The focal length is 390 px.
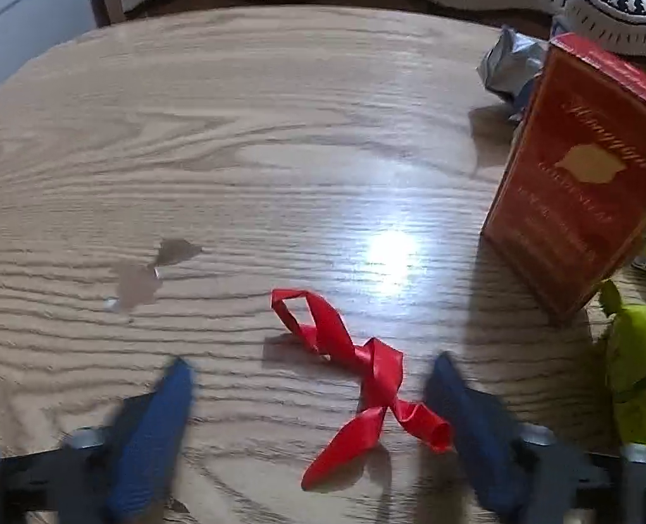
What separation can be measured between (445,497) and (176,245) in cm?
13.9

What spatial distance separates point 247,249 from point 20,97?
0.29 meters

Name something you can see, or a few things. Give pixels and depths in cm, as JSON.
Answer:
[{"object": "wooden table", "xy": [242, 134], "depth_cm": 19.4}, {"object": "red ribbon", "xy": [383, 382], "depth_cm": 11.1}, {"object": "upright red box", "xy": [590, 165], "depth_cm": 9.7}]

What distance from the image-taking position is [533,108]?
10.6cm

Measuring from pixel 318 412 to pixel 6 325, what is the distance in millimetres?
141

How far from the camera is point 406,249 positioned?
0.506ft

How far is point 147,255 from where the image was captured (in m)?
0.15

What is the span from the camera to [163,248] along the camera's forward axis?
0.15 meters

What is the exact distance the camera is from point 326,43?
0.844ft

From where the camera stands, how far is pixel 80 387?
11.8 cm

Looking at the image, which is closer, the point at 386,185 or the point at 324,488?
the point at 324,488

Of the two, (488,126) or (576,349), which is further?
(488,126)

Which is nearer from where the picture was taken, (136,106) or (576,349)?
(576,349)

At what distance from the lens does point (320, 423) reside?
11.7 cm

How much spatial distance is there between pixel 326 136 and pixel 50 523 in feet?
0.70

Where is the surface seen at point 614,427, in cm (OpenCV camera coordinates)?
(11.4, 6.4, 11.0)

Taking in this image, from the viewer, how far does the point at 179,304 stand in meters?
0.14

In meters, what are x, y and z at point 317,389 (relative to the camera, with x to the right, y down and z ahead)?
(-0.001, 0.042, 0.123)
